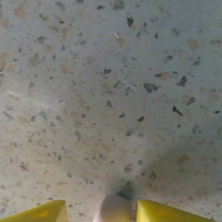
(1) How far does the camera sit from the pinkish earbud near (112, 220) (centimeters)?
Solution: 9.6 centimeters
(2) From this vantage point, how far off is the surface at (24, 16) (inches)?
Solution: 3.1 inches
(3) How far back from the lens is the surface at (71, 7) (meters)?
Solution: 0.074 meters
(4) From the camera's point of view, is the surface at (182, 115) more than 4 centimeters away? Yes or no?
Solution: yes
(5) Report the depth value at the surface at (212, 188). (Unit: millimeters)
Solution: 94 millimeters
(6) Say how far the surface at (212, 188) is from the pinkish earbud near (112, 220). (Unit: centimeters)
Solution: 4.0 centimeters
